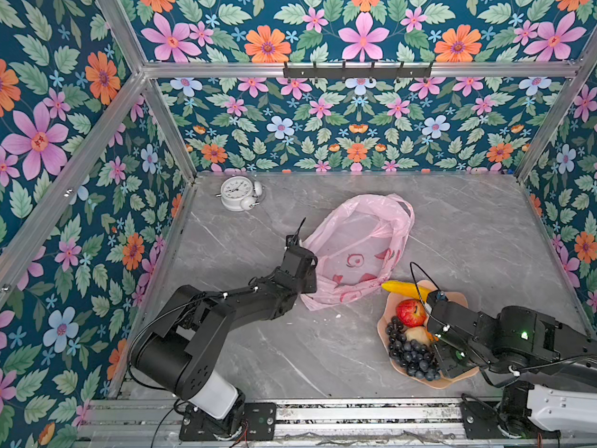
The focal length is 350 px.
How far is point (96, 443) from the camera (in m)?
0.732
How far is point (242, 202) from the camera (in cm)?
109.8
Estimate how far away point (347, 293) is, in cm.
89.0
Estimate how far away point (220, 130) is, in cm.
112.9
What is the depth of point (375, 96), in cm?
104.1
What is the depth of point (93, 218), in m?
0.802
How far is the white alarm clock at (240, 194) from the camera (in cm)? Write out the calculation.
Edge pixels: (231, 211), (248, 177)
Real span: about 12.4 cm
Span in the image = sqrt((248 - 231)^2 + (211 - 177)^2) = 38 px
Depth = focal length * real span / span in the image = 350 * 12.4 / 38 = 114.2 cm
